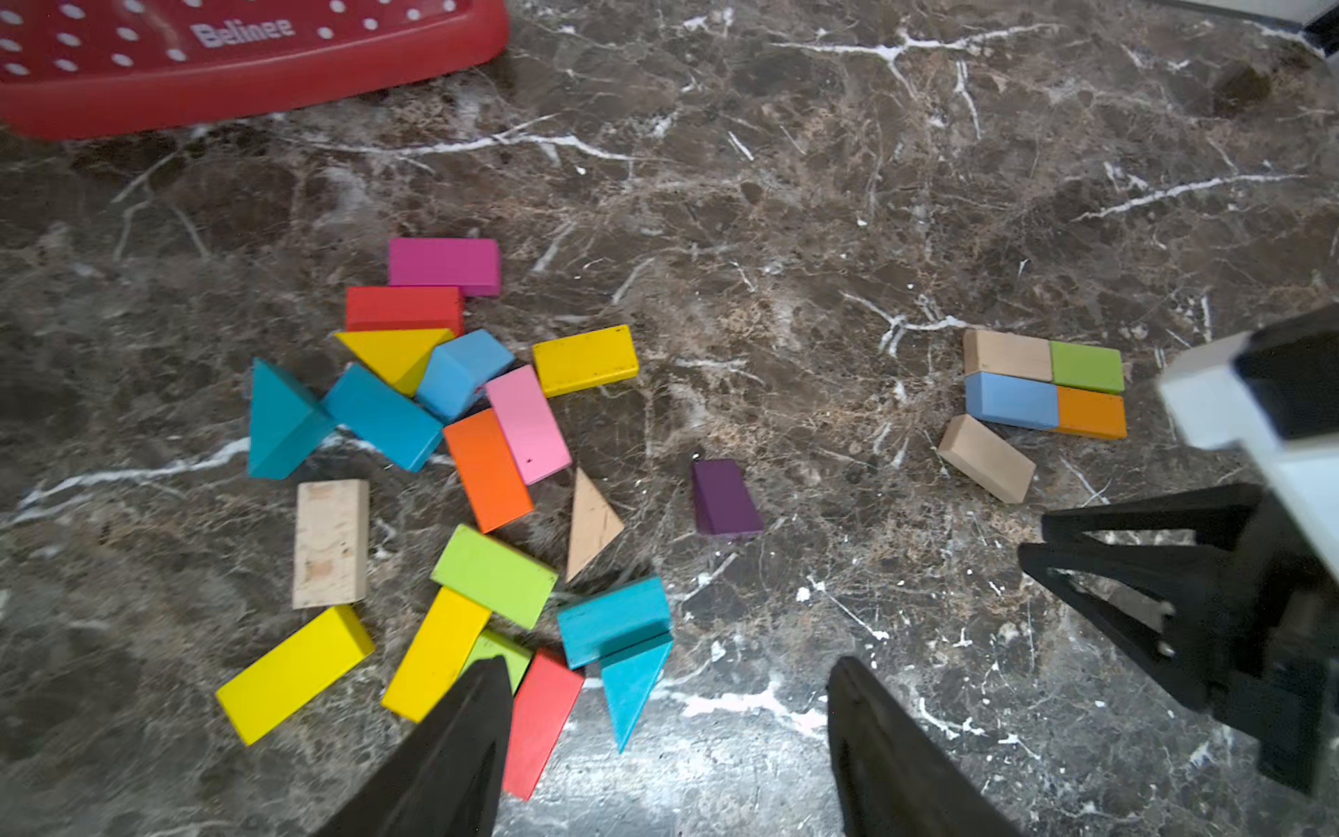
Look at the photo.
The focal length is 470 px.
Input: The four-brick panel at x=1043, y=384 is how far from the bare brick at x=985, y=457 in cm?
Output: 7.2 centimeters
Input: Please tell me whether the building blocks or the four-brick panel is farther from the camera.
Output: The four-brick panel
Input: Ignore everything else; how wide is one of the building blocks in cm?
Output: 3.0 centimeters
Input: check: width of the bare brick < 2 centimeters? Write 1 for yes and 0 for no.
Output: 0
